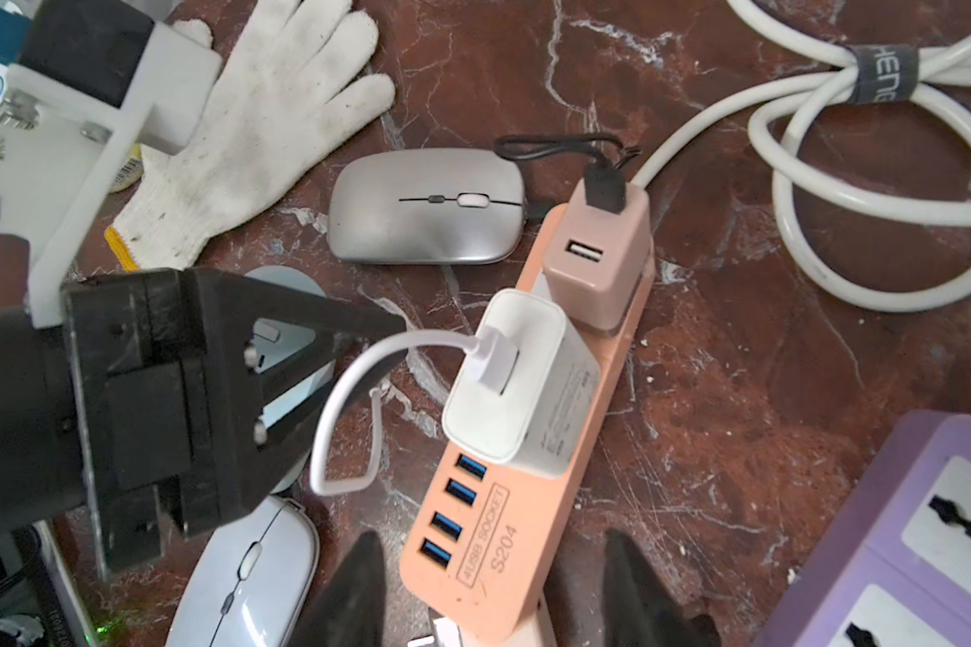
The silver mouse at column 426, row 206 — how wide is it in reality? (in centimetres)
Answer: About 5.6 centimetres across.
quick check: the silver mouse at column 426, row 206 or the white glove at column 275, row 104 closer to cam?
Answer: It looks like the silver mouse is nearer.
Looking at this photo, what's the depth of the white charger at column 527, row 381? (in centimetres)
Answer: It's roughly 15.2 centimetres from the lens.
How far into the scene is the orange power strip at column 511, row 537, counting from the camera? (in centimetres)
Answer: Maybe 19.6 centimetres.
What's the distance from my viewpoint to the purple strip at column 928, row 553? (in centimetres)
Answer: About 17.7 centimetres from the camera.
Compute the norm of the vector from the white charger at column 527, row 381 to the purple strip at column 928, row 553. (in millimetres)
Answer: I'd say 150 millimetres.
